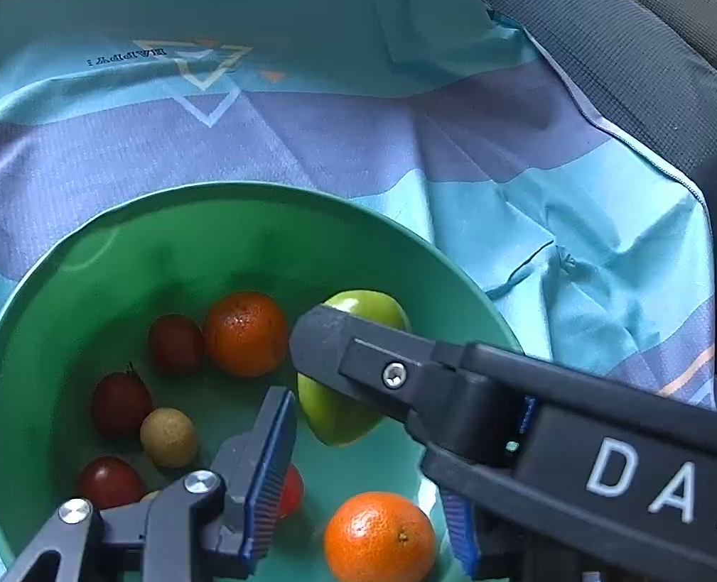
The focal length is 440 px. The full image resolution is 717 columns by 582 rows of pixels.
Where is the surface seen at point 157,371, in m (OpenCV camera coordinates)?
(-0.097, 0.039, 0.192)

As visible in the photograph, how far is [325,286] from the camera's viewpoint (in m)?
0.225

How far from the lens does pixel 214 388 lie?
0.200 m

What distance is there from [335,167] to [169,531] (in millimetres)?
329

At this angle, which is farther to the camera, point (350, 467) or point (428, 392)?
point (350, 467)

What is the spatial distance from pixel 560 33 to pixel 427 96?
250 millimetres

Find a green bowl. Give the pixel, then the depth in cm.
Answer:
(98, 282), 16.2 cm

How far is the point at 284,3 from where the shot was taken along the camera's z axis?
0.456 meters

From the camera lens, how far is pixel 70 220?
230 millimetres

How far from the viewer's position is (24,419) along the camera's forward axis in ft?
0.384

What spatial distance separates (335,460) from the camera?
196 millimetres

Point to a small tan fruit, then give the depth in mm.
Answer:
(167, 436), 160 mm

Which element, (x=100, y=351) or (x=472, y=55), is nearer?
(x=100, y=351)

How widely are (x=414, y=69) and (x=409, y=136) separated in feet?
0.533

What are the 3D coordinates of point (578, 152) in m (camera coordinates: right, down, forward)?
(0.279, -0.177, 0.483)

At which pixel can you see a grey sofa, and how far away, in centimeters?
(617, 5), 50.2 centimeters

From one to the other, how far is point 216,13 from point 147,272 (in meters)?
0.417

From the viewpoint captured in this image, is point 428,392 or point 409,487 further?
point 409,487

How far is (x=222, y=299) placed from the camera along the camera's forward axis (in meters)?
0.202

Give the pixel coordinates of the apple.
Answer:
(368, 304)

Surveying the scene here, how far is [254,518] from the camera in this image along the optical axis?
0.221 feet
